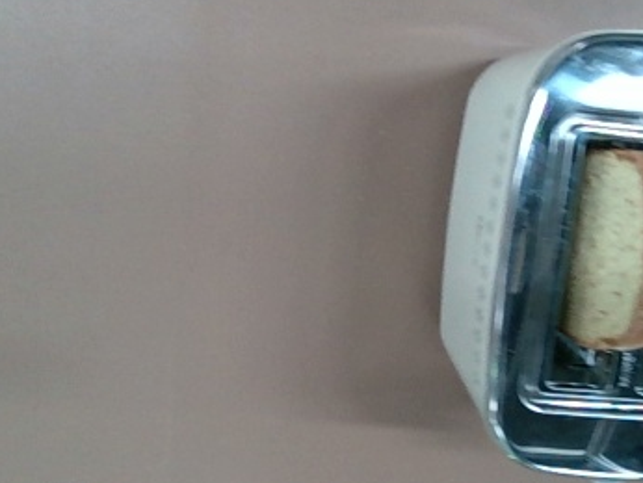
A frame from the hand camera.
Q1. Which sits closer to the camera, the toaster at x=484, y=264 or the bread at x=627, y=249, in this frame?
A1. The bread.

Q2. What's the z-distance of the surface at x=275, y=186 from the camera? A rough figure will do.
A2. 55cm.

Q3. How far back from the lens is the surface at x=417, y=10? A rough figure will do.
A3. 53cm.

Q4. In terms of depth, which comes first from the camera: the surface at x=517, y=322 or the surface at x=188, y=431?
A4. The surface at x=517, y=322.

